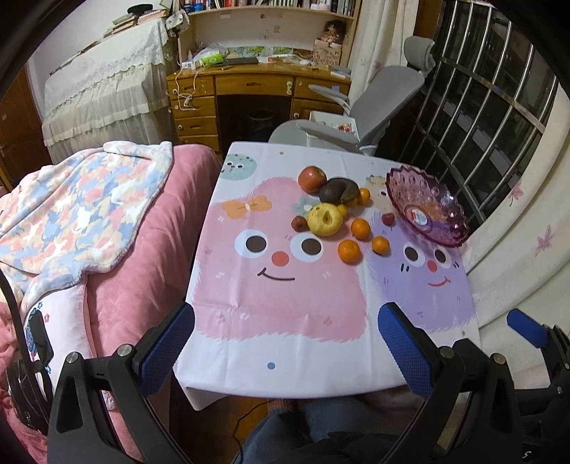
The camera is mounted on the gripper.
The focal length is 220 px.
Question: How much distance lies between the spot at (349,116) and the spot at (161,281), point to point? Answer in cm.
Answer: 119

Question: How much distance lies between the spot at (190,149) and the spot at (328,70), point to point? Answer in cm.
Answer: 107

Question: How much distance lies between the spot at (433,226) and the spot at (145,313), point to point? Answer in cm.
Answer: 82

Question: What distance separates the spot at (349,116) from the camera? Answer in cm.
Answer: 104

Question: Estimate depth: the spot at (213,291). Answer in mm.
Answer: 380

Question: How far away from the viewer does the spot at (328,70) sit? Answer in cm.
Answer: 112

